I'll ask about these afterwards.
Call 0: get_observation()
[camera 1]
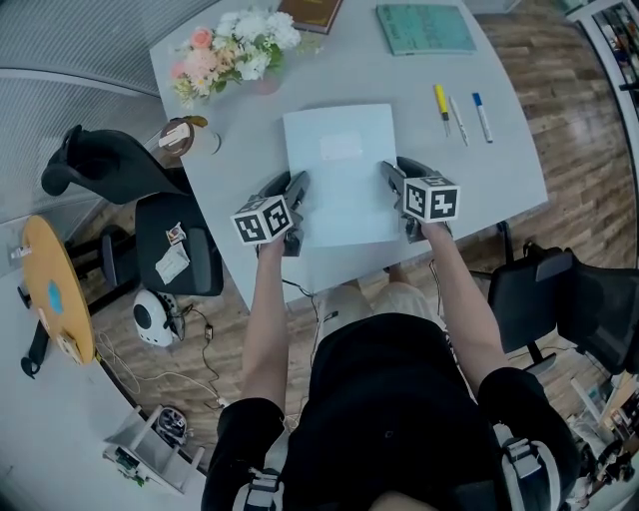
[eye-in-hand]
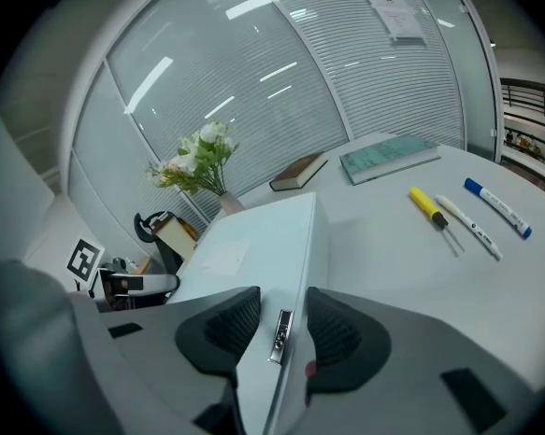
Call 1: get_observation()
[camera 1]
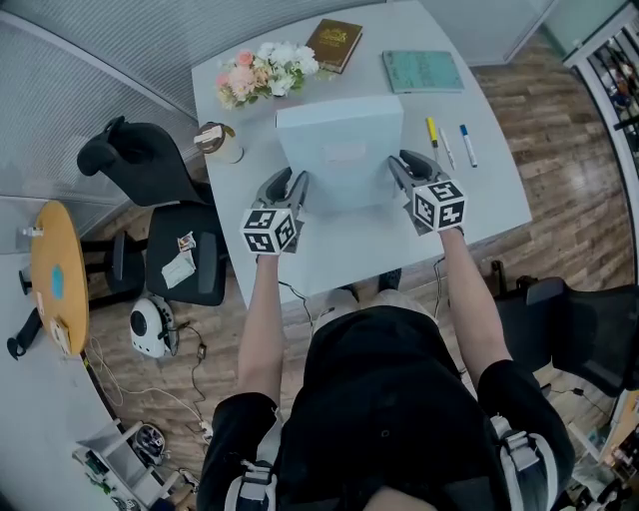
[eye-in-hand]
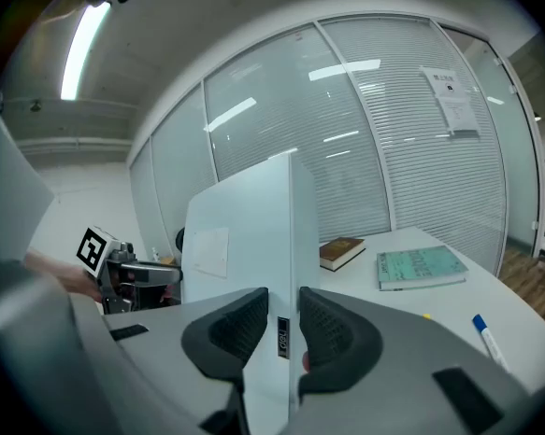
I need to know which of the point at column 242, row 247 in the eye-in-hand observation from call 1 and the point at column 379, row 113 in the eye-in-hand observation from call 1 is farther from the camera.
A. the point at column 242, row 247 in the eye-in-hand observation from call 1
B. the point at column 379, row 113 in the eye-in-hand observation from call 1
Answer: B
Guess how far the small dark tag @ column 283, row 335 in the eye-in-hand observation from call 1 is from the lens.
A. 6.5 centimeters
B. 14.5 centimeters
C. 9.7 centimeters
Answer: C
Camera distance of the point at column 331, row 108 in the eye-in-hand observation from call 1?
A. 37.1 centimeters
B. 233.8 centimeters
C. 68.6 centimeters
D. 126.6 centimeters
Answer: C
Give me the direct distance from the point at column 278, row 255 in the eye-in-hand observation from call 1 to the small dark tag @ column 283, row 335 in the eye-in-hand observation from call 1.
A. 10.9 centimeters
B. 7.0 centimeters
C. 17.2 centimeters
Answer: B
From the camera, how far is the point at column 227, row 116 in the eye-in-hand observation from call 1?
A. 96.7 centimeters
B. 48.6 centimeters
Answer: A
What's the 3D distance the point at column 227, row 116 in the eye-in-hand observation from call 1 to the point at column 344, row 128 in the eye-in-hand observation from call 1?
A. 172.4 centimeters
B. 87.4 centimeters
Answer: B
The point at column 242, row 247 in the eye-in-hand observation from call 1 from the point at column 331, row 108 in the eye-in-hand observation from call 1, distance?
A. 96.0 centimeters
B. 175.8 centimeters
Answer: A
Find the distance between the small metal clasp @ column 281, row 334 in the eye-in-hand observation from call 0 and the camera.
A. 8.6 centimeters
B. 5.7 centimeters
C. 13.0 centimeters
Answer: A
